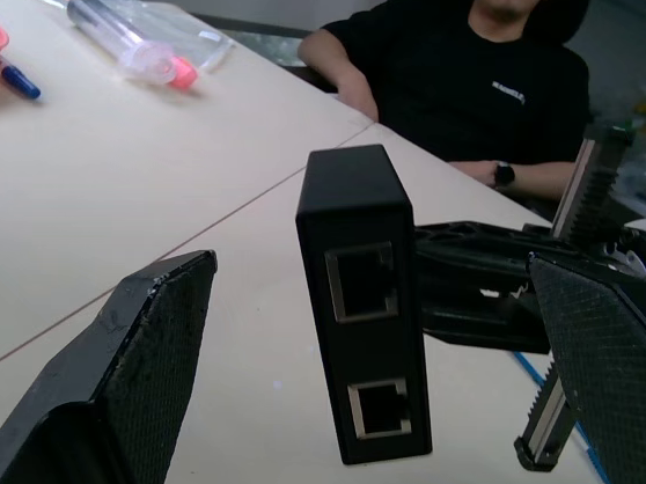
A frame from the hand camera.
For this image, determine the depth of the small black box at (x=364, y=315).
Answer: 9.3 centimeters.
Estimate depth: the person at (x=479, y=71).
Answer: 87.7 centimeters.
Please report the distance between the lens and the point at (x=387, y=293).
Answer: 9.2 centimeters.
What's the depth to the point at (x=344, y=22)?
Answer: 92.0 centimeters.
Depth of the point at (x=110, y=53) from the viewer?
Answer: 49.6 centimeters.
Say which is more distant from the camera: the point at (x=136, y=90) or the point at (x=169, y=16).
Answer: The point at (x=169, y=16).
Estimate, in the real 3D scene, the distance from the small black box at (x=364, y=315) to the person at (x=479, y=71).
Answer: 90.7 centimeters.
